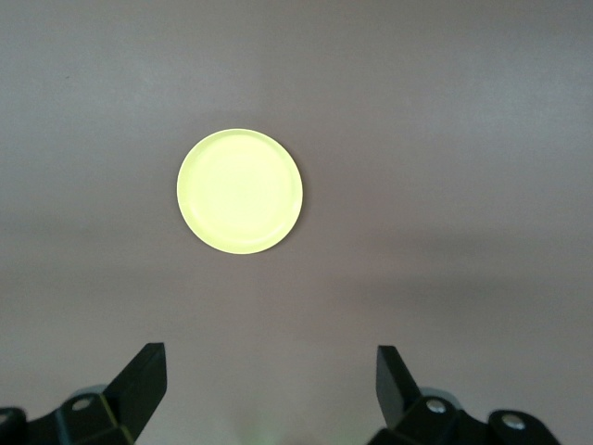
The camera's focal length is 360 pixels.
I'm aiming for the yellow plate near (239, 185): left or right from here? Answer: Left
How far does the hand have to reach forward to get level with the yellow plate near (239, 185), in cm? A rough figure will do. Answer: About 39 cm
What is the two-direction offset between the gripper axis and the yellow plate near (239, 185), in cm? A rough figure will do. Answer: Left: 7 cm / up: 7 cm
